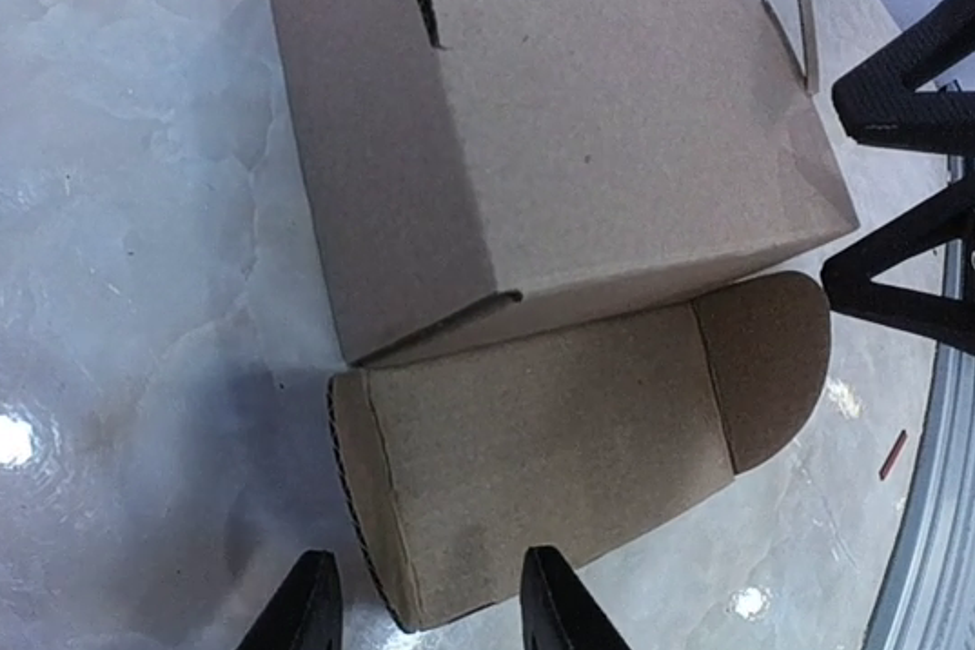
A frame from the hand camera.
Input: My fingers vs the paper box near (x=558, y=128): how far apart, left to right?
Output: Right: 1.9cm.
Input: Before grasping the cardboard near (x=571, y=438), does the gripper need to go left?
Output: No.
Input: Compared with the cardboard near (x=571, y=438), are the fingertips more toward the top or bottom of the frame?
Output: Bottom.
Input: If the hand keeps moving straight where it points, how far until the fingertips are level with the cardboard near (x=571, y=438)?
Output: 4.9cm.
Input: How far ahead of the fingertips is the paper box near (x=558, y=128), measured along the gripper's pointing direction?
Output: 2.8cm.
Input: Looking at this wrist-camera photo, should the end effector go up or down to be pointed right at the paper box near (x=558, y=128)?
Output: Up.
